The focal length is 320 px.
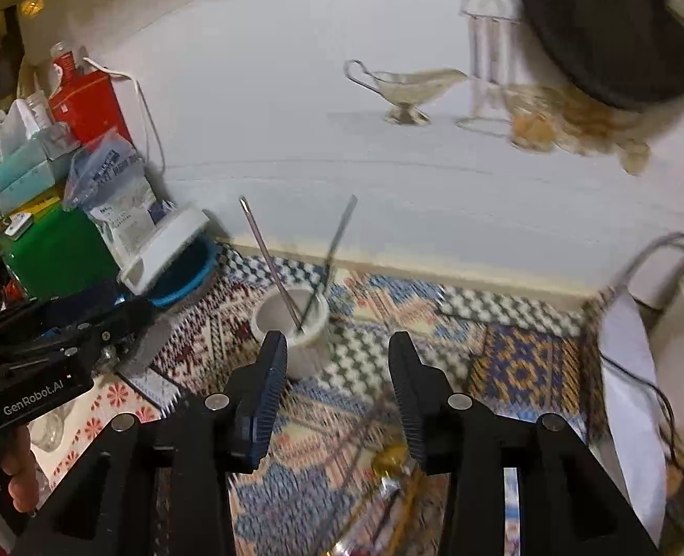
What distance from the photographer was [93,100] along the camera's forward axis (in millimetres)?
380

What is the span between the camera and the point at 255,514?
0.905 ft

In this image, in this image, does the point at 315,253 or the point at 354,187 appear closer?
the point at 354,187

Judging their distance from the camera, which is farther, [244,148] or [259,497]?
[244,148]

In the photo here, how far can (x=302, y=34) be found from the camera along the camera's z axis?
283 mm

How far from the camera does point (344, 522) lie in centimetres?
26.5

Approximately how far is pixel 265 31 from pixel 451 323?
0.454m

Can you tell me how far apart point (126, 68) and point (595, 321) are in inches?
31.28

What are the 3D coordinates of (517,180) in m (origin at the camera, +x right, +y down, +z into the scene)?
(0.205, -0.111, 0.322)

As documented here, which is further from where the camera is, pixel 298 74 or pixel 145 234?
pixel 145 234

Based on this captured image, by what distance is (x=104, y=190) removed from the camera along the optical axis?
37.8cm

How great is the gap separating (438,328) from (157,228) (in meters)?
0.423

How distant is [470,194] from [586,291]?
23.9 centimetres

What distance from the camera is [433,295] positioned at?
45.4 cm

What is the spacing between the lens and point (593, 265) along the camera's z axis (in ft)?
1.133

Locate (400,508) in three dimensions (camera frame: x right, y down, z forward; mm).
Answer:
(62, 242, 268)

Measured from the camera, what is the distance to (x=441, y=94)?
0.944ft

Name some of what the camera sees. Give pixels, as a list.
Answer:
- cup (292, 330)
